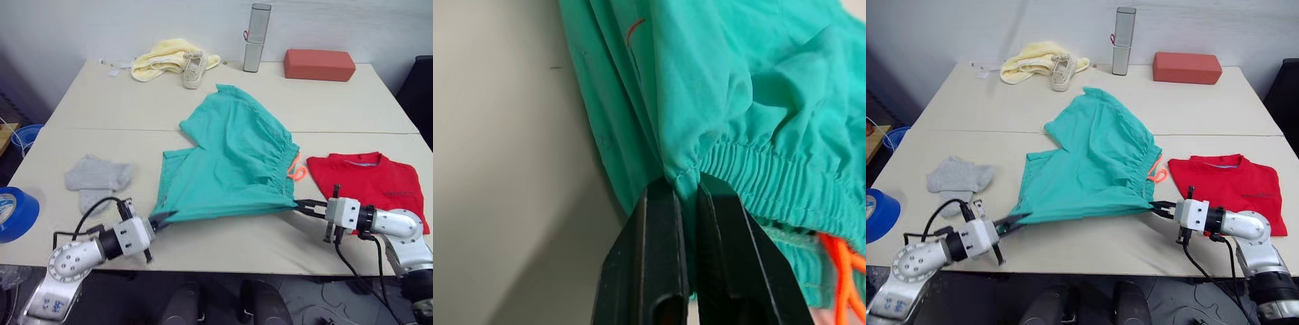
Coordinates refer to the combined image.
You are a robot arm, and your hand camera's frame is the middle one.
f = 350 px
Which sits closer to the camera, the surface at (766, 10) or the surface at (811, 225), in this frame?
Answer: the surface at (811, 225)
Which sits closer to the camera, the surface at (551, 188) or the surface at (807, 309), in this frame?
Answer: the surface at (807, 309)
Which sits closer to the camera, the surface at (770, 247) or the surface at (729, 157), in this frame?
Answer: the surface at (770, 247)
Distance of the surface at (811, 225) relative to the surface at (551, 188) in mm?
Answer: 88 millimeters
